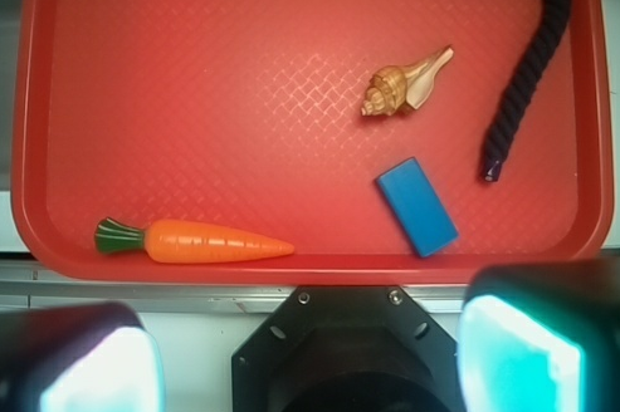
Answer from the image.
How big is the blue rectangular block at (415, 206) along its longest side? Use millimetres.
It's 64 millimetres long.
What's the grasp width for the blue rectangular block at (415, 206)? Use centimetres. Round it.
I'd say 3 centimetres.
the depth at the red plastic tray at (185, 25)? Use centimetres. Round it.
The red plastic tray at (185, 25) sits about 29 centimetres away.
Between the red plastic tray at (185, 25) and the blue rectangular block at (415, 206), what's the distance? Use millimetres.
~205 millimetres
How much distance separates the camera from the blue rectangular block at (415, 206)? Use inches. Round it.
Approximately 11 inches.
